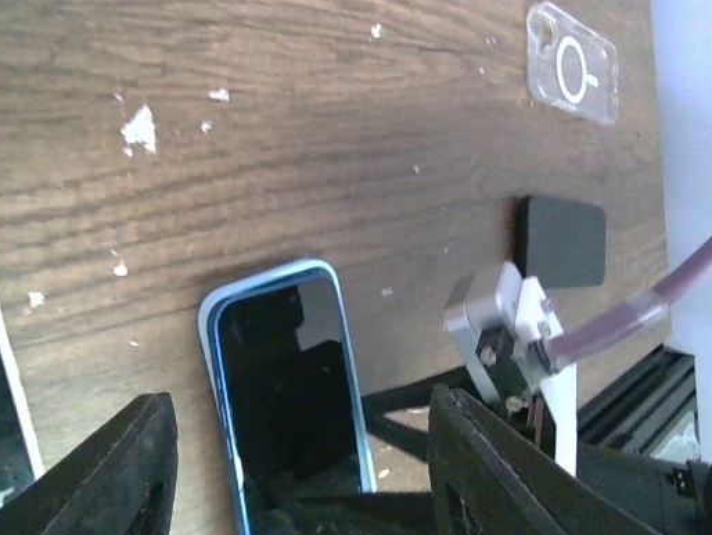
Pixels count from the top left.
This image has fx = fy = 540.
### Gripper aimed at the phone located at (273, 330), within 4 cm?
no

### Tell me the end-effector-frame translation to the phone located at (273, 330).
1.3 cm to the left, 7.7 cm down and 13.5 cm forward

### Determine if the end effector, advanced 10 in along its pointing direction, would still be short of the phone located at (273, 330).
no

